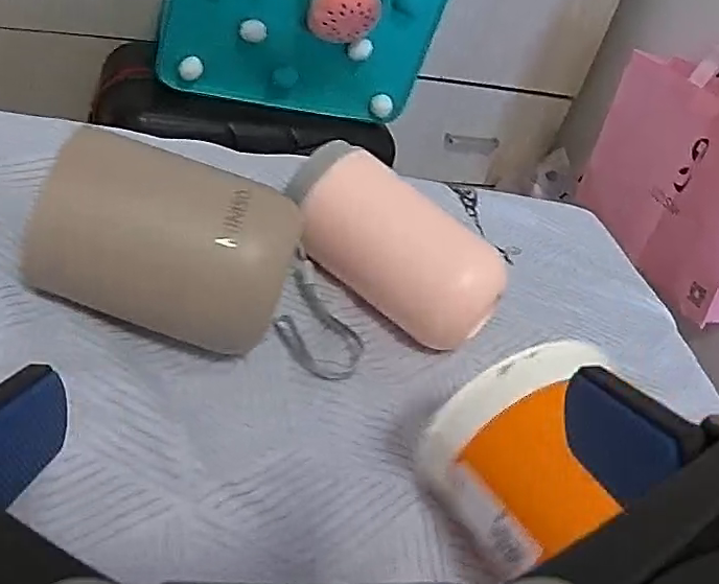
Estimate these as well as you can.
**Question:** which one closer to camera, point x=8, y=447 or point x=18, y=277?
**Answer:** point x=8, y=447

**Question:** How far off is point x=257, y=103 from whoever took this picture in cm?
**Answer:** approximately 85.7 cm

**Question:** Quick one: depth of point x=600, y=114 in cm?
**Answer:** approximately 120.2 cm

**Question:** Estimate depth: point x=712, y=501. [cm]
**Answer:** approximately 7.9 cm

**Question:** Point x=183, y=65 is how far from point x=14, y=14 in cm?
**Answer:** approximately 26.0 cm

